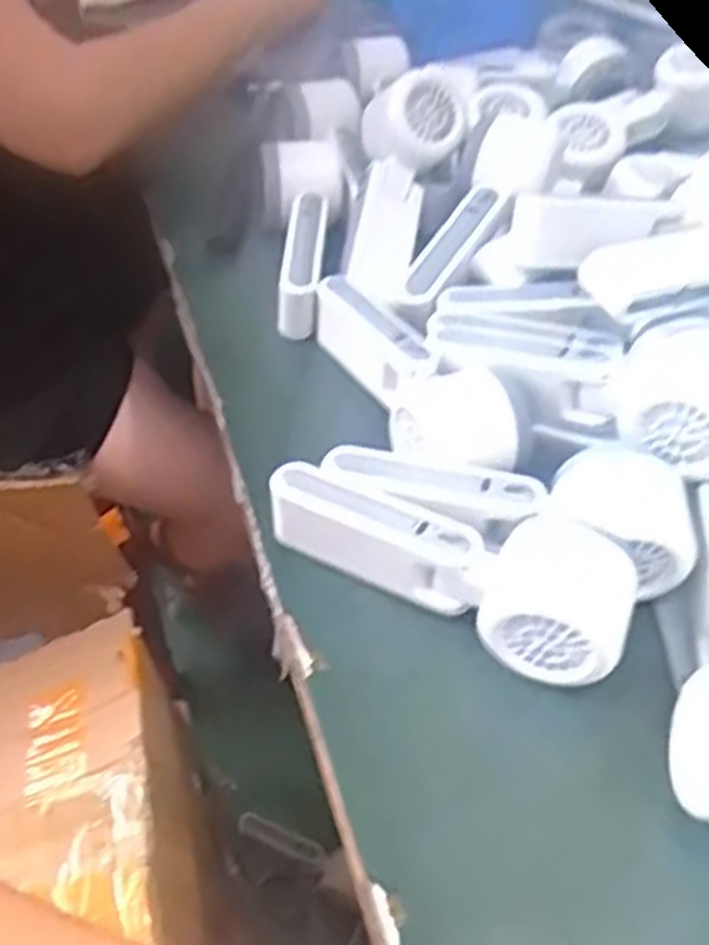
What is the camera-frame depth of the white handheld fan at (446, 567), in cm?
44.0
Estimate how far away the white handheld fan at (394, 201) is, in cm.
60.7
